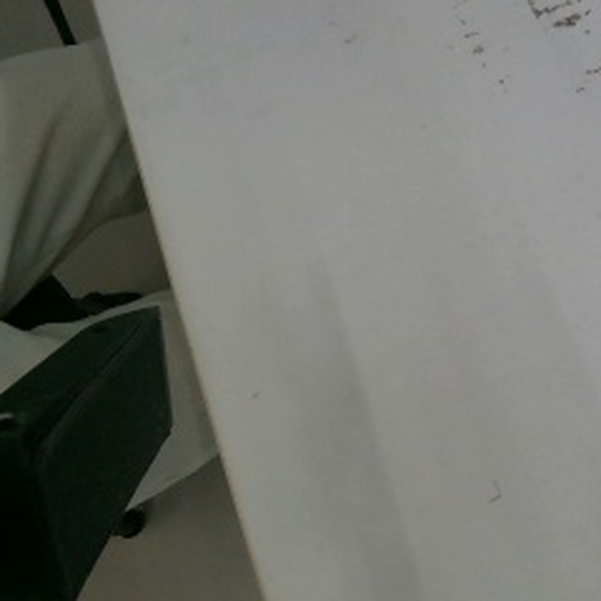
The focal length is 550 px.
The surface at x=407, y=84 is 0.0 inches above the tabletop.
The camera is 9.3 inches above the tabletop.
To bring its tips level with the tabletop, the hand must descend 5.0 inches.
